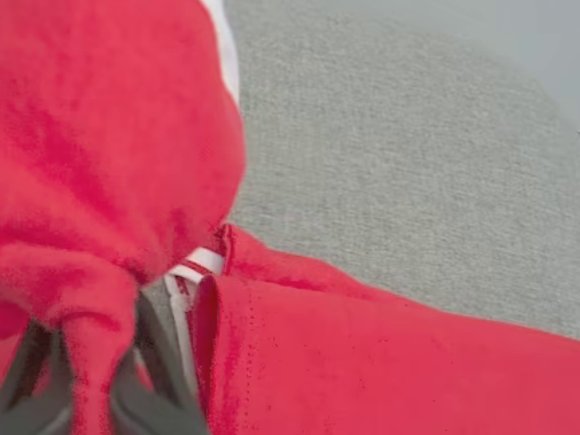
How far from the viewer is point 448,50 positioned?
1.412ft

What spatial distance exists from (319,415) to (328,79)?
0.601ft

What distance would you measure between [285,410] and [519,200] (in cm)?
20.6

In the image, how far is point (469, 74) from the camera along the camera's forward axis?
426 millimetres

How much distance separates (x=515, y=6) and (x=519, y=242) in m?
0.433

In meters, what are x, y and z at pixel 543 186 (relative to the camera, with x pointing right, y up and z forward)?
(0.125, 0.015, 0.402)

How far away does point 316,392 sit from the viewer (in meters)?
0.236

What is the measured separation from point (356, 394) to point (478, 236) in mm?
137

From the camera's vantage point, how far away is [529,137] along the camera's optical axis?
0.421 metres

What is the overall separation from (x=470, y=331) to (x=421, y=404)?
42mm

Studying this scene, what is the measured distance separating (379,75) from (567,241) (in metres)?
0.124

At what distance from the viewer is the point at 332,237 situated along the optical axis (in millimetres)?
308

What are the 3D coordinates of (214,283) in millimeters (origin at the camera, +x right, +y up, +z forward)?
(-24, -22, 227)

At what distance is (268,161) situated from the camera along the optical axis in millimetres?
310

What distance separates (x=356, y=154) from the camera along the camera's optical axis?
0.341 meters

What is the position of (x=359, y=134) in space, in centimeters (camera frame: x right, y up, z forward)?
(3.1, 3.9, 34.8)

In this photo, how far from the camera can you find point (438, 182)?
0.359 metres

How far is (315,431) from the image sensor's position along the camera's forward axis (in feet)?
0.757
